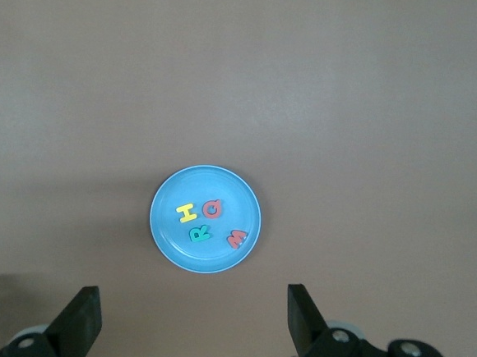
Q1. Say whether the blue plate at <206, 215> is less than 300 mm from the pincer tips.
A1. no

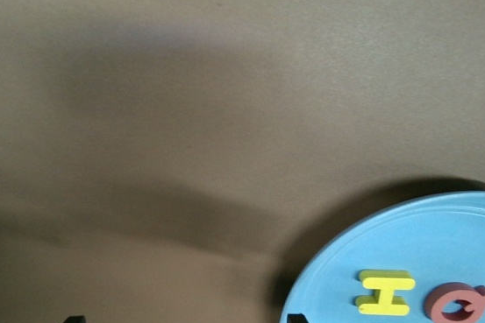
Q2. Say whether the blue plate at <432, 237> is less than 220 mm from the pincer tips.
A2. yes

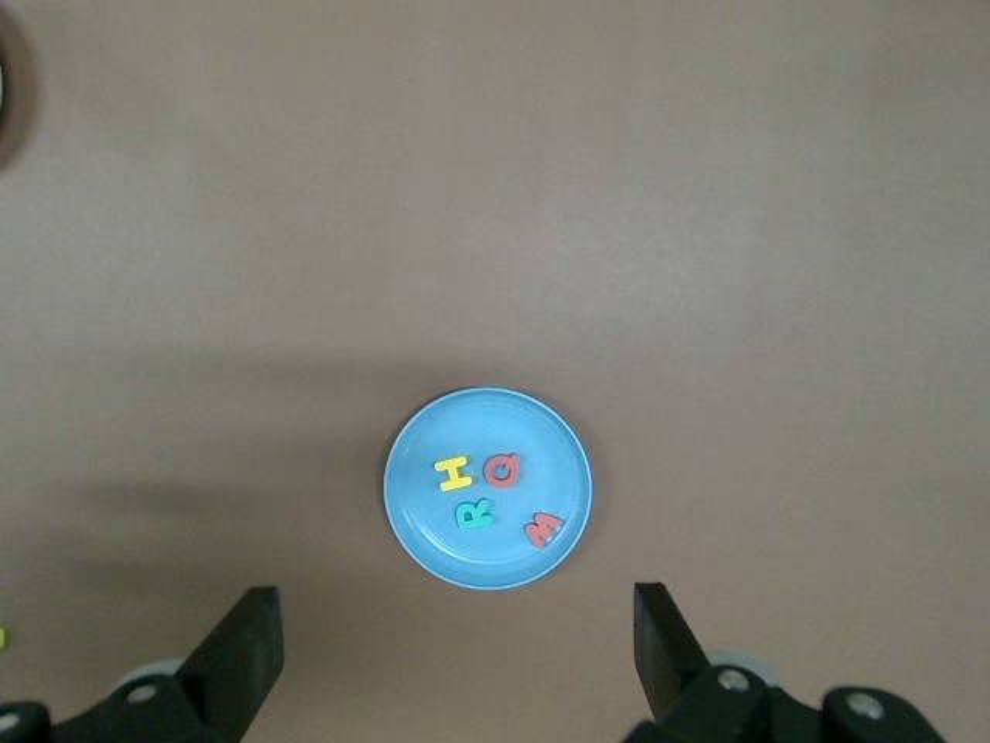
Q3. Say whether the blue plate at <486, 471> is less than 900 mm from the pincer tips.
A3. yes

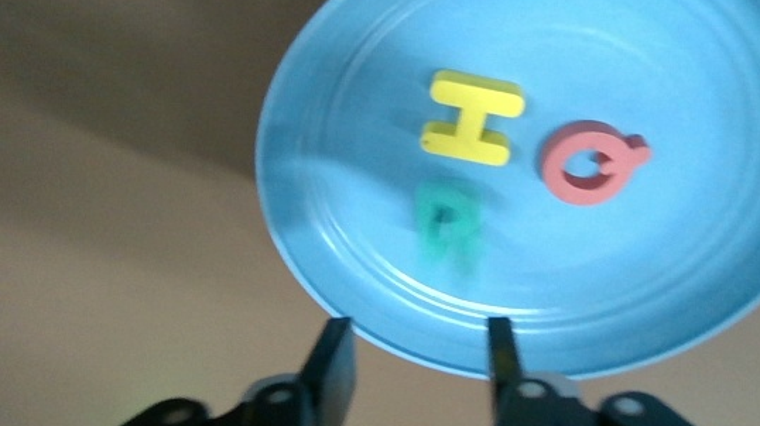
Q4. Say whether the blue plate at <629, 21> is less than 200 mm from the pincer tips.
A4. yes

